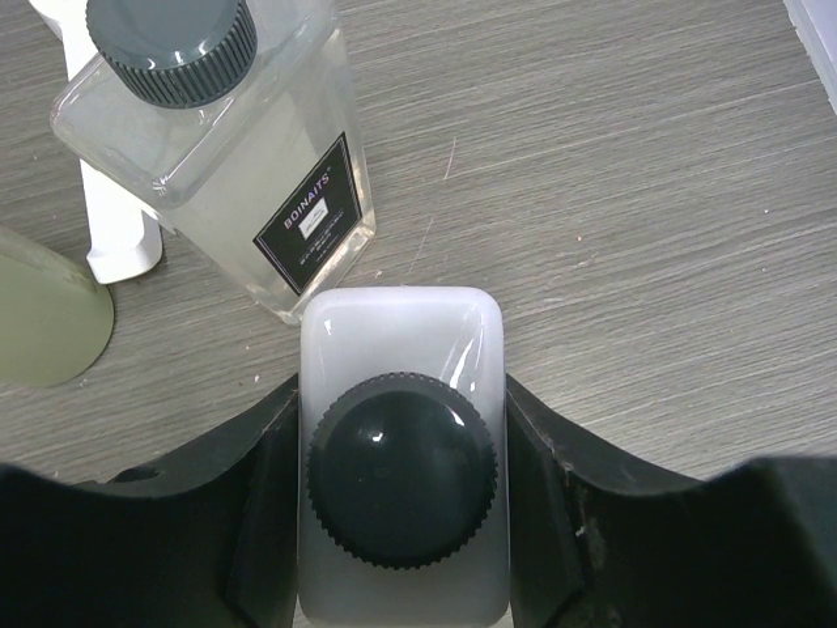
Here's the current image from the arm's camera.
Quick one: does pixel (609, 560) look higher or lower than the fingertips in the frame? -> Lower
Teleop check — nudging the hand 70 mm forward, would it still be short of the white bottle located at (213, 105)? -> Nope
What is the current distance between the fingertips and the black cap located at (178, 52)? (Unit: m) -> Approximately 0.098 m
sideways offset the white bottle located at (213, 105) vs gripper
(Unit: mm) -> Left: 46 mm
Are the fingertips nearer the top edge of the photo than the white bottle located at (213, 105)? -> Nope
